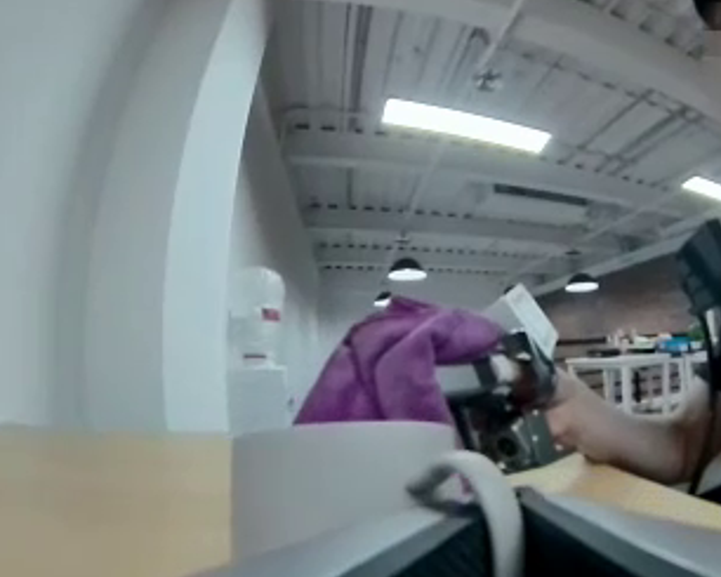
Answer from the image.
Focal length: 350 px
Comparing the point at column 286, row 107 and the point at column 602, row 319, the more distant object is the point at column 602, row 319.
Measured in 3D, the distance from the point at column 375, row 281 to the point at column 286, row 107 is 284 cm.
Given the point at column 286, row 257 and the point at column 340, row 274, the farther one from the lens is the point at column 340, row 274.
